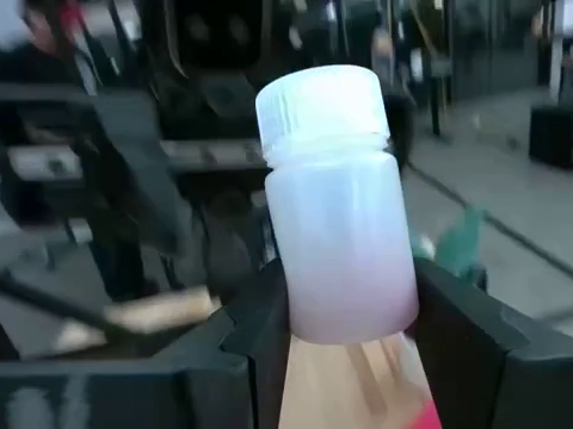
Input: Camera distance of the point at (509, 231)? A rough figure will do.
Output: About 2.3 m.
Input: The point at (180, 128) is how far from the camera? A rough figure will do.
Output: About 0.2 m.
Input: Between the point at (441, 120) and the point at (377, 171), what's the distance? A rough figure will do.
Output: About 5.2 m.
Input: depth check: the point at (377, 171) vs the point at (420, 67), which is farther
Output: The point at (420, 67).
